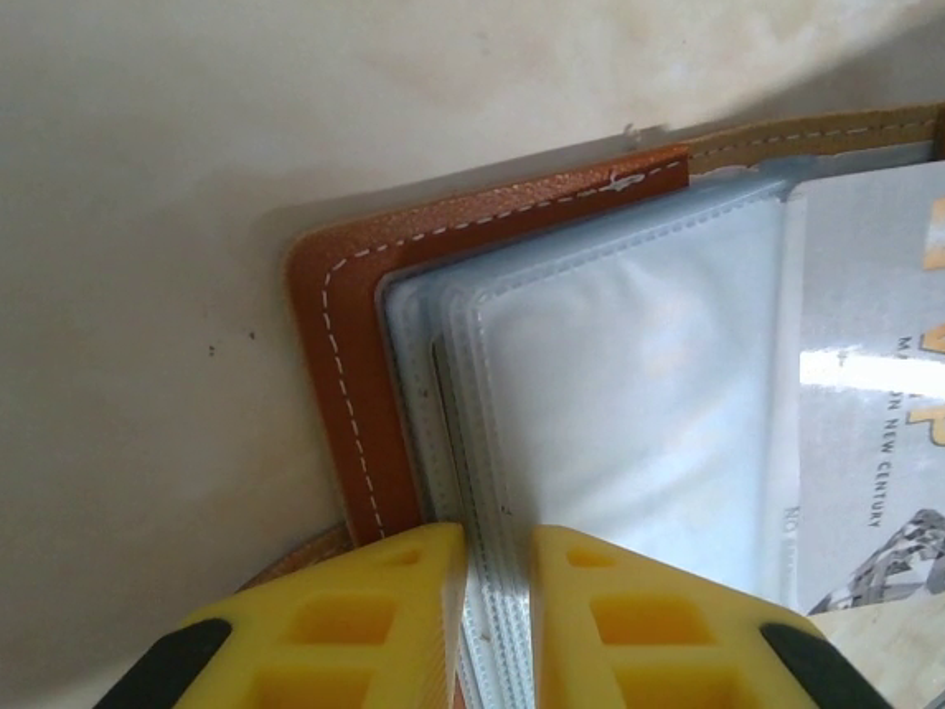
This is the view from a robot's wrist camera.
If you covered the right half of this photo with your hand, would most of the pale credit card at (x=927, y=414) still be visible?
No
If a tag for the gripper must sit beside it facing away from the pale credit card at (x=927, y=414), should it go on the gripper's right or left side?
Left
